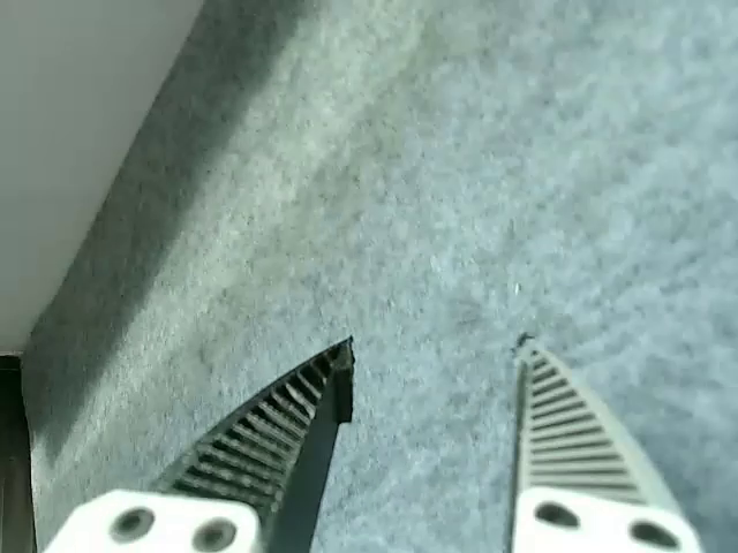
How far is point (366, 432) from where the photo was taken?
0.18m

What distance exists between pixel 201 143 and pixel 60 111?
12.4 centimetres

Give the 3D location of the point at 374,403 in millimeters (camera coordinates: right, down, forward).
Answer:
(1, 44, 179)

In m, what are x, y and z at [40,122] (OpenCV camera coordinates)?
(-0.208, -0.097, 0.330)

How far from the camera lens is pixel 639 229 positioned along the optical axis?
0.422 feet

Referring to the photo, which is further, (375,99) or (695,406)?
(375,99)

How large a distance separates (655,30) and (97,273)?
347mm

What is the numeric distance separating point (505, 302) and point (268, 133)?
141 millimetres

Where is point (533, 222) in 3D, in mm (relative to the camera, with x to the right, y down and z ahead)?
(46, -15, 147)

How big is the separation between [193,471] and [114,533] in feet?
0.06

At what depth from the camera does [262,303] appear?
0.23m

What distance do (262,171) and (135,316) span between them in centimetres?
13.6

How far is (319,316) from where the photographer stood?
20.3 cm

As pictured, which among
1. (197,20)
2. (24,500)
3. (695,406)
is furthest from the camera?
(24,500)

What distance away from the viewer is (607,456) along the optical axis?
8.7 centimetres

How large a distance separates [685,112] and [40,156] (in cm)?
37.1

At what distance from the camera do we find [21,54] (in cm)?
29.3

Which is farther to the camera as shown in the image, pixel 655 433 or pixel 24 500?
pixel 24 500

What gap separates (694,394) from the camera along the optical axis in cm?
11.8

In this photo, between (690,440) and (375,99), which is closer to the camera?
(690,440)

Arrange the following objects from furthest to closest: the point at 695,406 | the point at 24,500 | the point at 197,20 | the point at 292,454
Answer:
the point at 24,500
the point at 197,20
the point at 695,406
the point at 292,454

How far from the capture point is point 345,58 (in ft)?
0.67

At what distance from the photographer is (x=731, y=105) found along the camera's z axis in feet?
0.38
